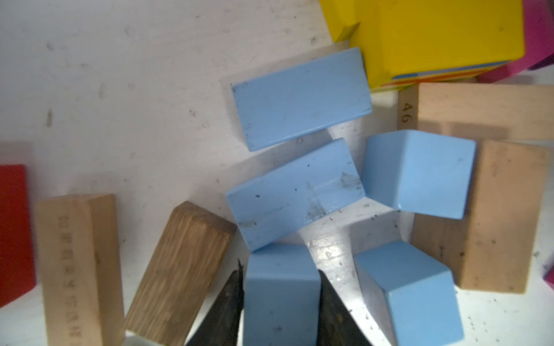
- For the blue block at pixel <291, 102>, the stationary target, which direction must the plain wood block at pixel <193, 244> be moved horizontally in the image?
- Right.
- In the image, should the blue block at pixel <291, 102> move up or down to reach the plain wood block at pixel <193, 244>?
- Down.
